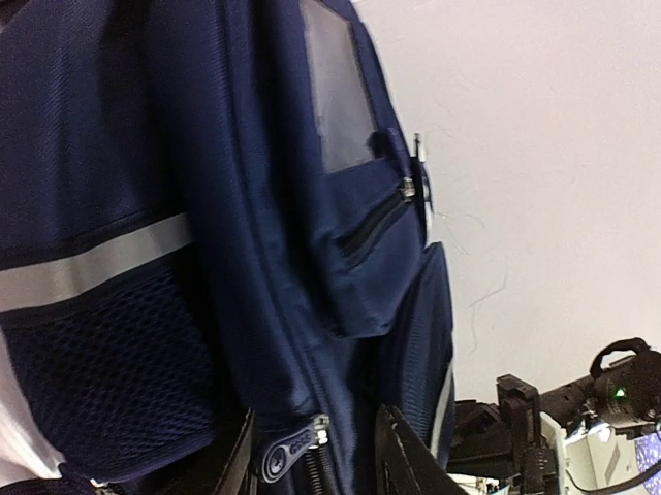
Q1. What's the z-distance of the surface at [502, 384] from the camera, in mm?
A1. ~264 mm

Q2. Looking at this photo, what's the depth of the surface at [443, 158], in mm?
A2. ~619 mm

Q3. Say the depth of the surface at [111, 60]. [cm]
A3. ~8.8 cm

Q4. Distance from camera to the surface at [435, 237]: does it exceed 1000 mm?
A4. No

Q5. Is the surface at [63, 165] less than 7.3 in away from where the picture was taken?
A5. Yes

